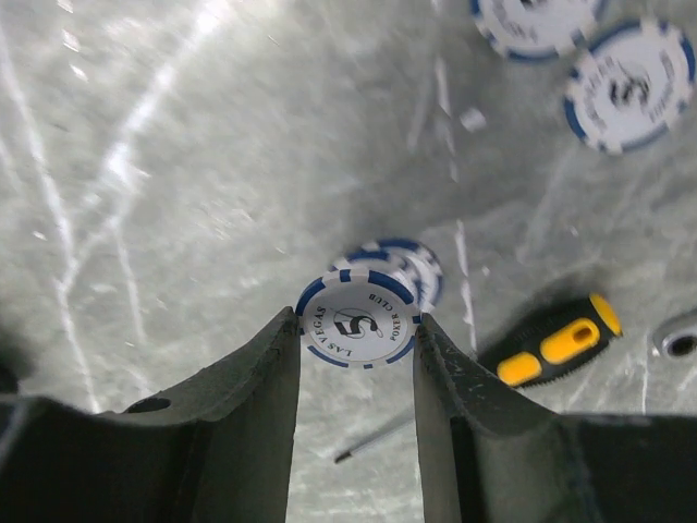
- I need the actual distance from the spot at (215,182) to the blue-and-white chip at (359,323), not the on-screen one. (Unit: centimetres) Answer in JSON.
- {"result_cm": 7.3}
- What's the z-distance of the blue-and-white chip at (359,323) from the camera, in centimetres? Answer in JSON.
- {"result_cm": 14.3}
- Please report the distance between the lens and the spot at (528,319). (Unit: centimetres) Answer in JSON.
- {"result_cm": 19.7}
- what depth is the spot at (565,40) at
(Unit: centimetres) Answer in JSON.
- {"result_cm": 13.7}
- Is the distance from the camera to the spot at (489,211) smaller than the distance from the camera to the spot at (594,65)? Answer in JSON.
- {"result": false}
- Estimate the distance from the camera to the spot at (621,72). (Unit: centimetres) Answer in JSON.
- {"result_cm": 14.1}
